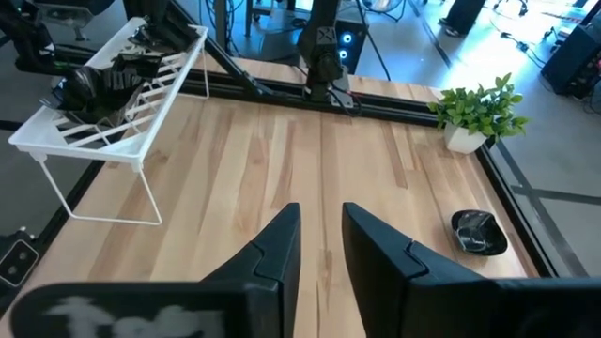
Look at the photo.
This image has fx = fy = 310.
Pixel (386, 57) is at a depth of 2.870 m.
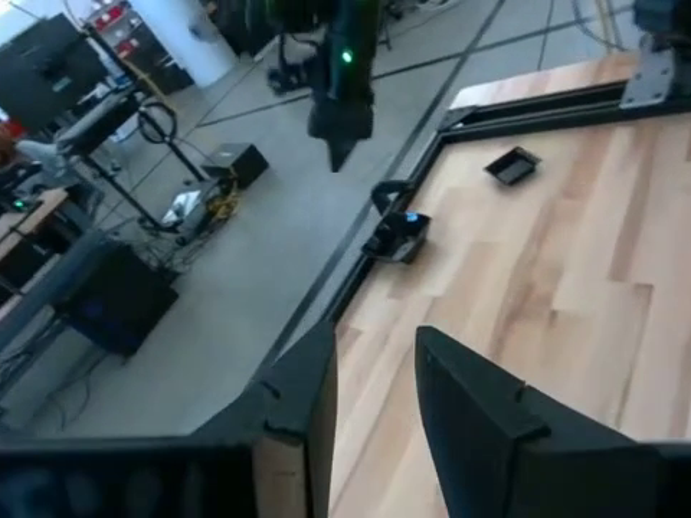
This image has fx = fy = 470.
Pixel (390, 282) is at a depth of 0.660 m.
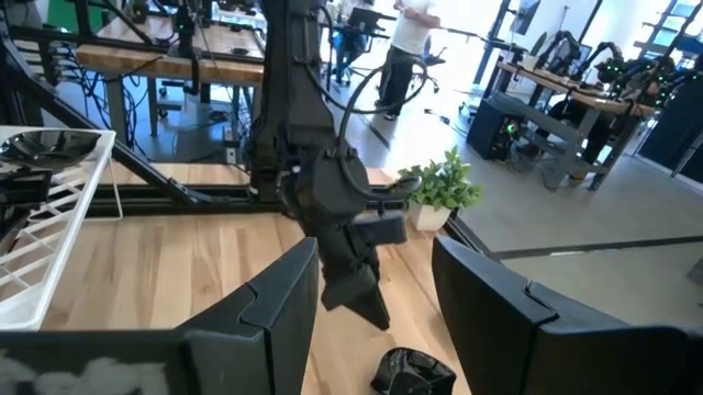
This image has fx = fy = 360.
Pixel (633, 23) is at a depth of 3.735 m.
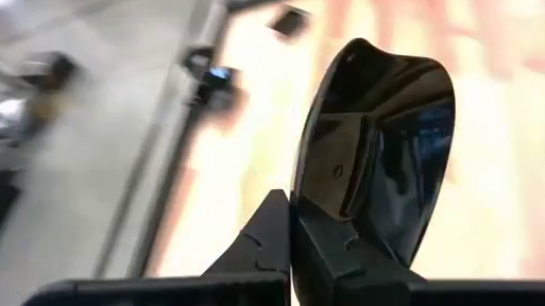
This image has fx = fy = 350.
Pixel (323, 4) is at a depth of 0.641 m.
